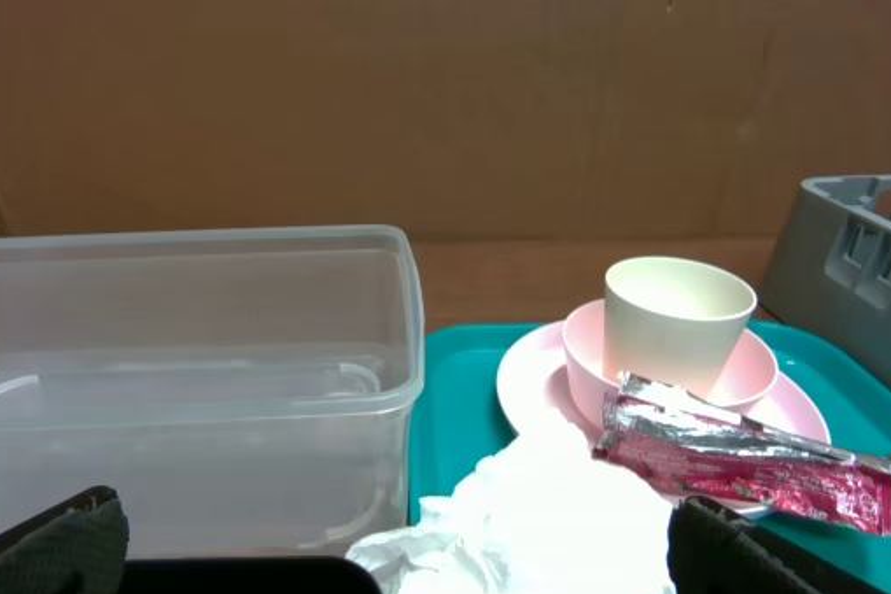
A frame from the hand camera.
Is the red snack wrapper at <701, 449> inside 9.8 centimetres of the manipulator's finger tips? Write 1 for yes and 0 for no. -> 0
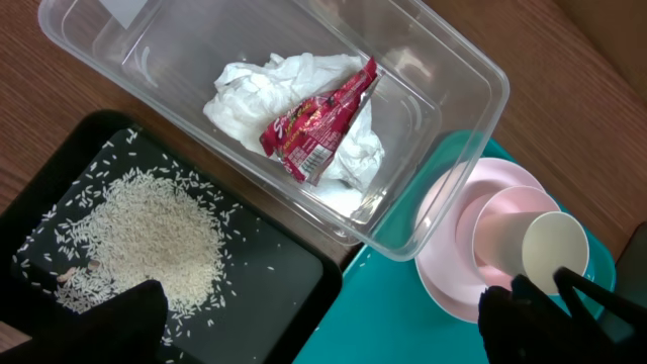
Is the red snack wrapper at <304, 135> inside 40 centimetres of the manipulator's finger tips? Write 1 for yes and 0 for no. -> 1
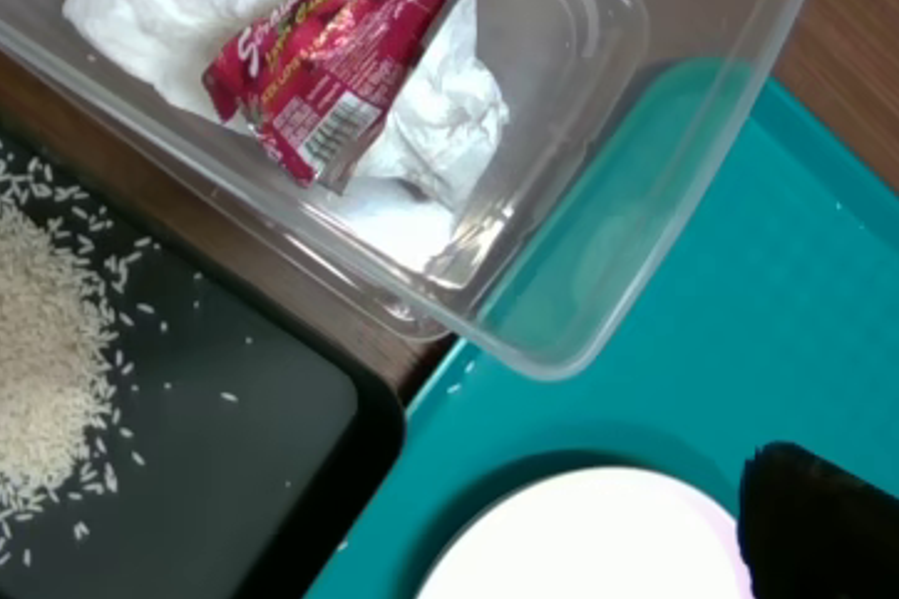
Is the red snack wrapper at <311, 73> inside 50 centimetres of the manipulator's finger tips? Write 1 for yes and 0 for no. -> 1
